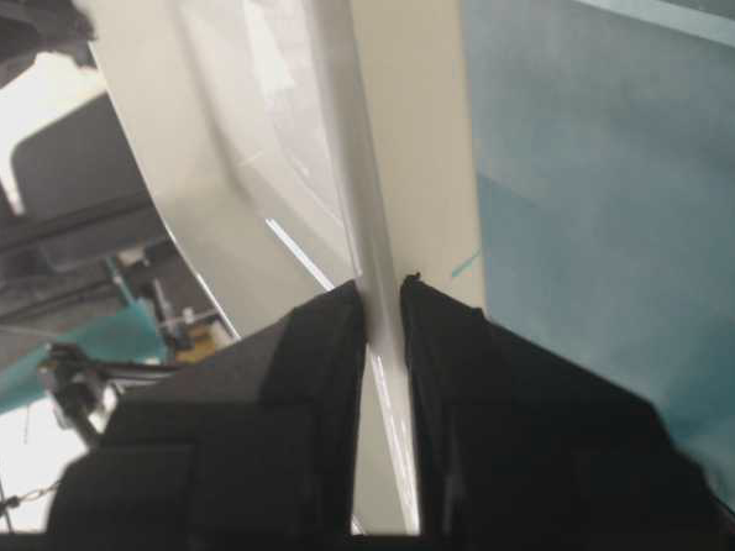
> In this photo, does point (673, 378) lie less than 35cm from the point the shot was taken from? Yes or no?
No
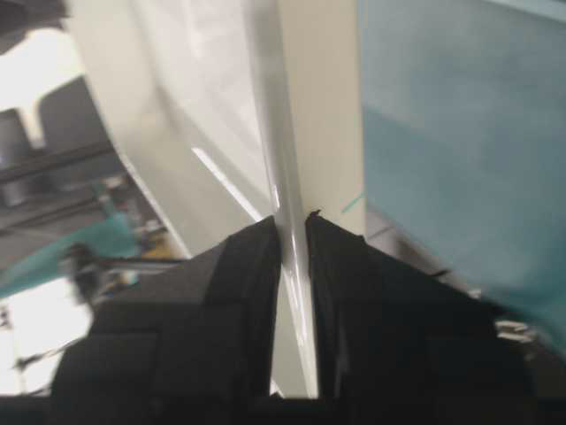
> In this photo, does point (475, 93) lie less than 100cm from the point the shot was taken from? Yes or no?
Yes
